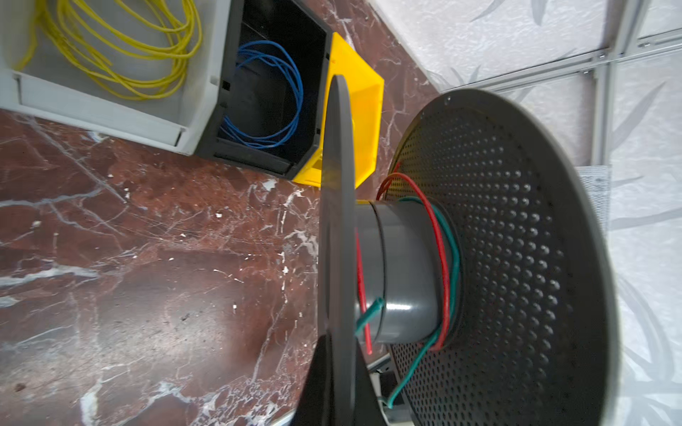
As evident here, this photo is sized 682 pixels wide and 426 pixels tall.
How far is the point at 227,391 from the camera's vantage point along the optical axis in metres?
0.31

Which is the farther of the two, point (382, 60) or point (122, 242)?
point (382, 60)

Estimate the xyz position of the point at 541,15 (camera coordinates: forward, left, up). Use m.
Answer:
(0.503, -0.426, 0.388)

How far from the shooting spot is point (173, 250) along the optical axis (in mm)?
259

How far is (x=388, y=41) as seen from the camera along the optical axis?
20.70 inches

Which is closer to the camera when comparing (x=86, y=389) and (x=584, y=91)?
(x=86, y=389)

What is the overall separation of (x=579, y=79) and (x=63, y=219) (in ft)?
3.18

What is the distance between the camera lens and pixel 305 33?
29.8 cm

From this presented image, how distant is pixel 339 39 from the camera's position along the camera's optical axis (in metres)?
0.31

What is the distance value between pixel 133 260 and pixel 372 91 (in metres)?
0.38

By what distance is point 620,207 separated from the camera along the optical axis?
53.9 cm

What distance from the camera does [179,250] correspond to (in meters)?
0.26

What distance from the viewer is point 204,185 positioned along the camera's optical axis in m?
0.28

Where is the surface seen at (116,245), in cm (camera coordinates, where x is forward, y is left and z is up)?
(22.6, 21.1, -3.0)

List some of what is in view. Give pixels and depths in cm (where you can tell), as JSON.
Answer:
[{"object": "red wire", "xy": [444, 265]}, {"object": "grey bin", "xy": [110, 114], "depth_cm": 18.8}, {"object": "black bin", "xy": [317, 66], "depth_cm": 29.9}]

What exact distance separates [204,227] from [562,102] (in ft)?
2.80

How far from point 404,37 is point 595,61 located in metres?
0.44

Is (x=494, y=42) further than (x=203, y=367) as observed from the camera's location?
Yes
